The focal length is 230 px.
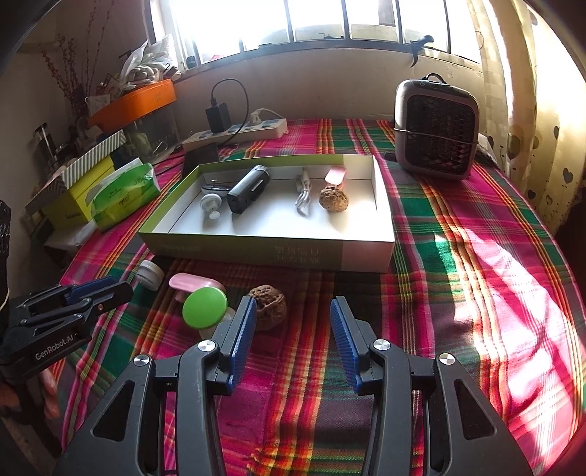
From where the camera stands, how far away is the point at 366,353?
0.240ft

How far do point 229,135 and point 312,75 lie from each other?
0.883ft

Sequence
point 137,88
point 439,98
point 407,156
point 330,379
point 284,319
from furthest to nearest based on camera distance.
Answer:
1. point 137,88
2. point 407,156
3. point 439,98
4. point 284,319
5. point 330,379

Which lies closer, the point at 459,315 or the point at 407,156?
the point at 459,315

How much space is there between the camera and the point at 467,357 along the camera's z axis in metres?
0.107

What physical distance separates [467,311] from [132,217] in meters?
0.446

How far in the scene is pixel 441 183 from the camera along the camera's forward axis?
249 millimetres

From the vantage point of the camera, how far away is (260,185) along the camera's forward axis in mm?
260

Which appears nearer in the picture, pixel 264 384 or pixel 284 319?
pixel 264 384

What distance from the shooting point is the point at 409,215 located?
215 mm

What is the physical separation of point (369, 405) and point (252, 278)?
5.27 inches

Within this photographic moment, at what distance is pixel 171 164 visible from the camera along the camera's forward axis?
0.438 meters

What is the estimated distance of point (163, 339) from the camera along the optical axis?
0.153m

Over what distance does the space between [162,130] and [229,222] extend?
52.1cm

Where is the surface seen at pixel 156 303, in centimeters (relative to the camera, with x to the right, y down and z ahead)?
(-12.7, 5.4, 18.0)

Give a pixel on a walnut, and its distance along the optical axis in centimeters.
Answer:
[269, 305], 14.0 centimeters

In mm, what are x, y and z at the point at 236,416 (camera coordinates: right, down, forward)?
(-34, 108, 109)

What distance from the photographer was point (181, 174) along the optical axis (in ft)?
1.246
